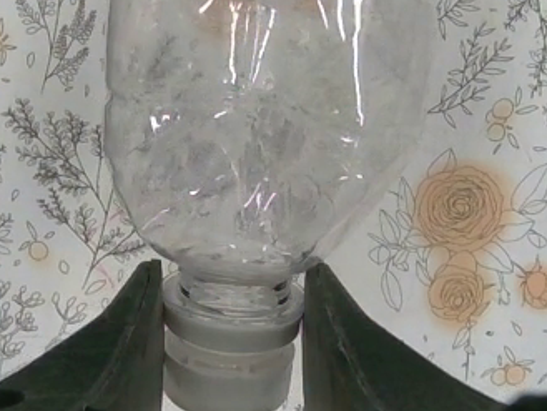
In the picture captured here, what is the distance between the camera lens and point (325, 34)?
0.11 m

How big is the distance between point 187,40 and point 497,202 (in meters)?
0.23

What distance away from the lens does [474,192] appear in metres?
0.30

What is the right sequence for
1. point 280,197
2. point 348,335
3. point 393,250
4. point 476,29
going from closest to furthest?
point 348,335 → point 280,197 → point 476,29 → point 393,250

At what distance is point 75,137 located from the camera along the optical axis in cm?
28.6

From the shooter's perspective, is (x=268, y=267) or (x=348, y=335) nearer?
(x=348, y=335)

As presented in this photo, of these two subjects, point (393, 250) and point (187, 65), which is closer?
point (187, 65)

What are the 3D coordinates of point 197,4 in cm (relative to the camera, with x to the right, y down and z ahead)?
(-1.3, -3.4, 10.9)

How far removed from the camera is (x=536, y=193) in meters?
0.30

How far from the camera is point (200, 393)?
5.29 inches

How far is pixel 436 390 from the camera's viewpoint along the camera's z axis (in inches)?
3.07

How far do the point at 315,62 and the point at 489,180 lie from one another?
0.681ft

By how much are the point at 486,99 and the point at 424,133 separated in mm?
31

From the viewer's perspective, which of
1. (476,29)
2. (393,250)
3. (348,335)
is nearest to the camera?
(348,335)

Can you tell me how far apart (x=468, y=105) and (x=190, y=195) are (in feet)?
0.67

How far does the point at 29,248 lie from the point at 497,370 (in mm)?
230

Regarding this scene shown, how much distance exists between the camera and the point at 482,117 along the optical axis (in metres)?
0.29

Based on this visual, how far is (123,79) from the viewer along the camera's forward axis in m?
0.12

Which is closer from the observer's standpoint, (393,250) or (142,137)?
(142,137)

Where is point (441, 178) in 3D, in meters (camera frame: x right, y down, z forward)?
(0.075, -0.012, 0.298)

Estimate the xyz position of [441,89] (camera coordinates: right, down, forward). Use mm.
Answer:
(73, -51, 288)

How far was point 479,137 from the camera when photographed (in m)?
0.29
